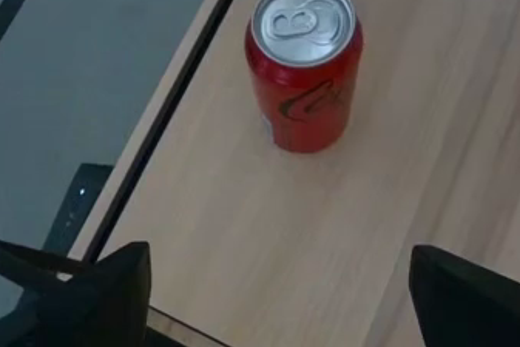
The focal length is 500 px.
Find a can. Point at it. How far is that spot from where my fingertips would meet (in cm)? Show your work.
Where the fingertips would meet: pixel (295, 272), depth ~ 11.0 cm
Can: pixel (304, 28), depth ~ 25.8 cm
Forward = object depth - fingertip depth = 25.8 - 11.0 = 14.8 cm
Right of the fingertips ~ 1.9 cm
Down from the fingertips ~ -10.0 cm
Distance = sqrt(forward**2 + right**2 + down**2) = sqrt(14.8**2 + 1.9**2 + (-10.0)**2) = 18.0 cm
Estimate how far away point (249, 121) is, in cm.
37.9
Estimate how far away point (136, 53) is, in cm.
145.2
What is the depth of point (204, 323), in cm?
34.3
